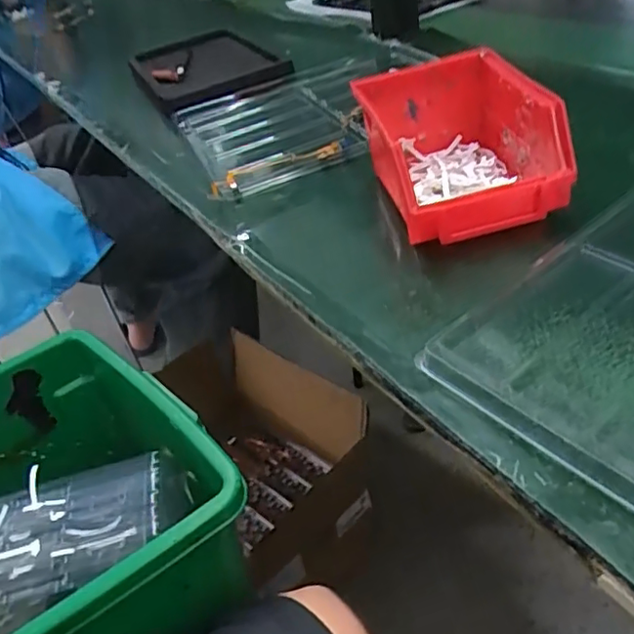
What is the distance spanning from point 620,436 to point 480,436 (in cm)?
5.8

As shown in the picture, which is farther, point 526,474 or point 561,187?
point 561,187

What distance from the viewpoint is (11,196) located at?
935mm

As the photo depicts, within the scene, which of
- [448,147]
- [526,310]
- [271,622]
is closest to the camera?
[526,310]

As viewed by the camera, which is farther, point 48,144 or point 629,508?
point 48,144

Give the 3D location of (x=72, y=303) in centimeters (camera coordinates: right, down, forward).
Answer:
(-44.8, -2.5, 110.1)

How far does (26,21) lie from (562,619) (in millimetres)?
2346

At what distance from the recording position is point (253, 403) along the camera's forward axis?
3.149ft

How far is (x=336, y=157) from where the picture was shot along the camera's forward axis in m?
0.525

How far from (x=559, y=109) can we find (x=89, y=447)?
0.587 m

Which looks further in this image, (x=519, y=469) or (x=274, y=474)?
(x=274, y=474)

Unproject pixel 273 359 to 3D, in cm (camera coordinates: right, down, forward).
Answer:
(-7.1, 6.8, 97.3)

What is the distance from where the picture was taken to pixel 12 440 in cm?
63.8

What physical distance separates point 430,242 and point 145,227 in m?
0.734

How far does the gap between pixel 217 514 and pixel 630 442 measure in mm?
291

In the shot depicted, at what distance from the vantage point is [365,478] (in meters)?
1.042

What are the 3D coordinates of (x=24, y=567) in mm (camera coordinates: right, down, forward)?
(-227, 194, 468)

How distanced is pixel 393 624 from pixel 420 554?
13.5 centimetres

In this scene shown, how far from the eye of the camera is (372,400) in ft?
4.101

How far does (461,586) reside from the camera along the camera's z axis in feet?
3.134

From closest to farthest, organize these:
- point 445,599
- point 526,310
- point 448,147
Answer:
1. point 526,310
2. point 448,147
3. point 445,599

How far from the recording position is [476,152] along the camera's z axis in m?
0.474

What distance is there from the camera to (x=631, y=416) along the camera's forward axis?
0.265m
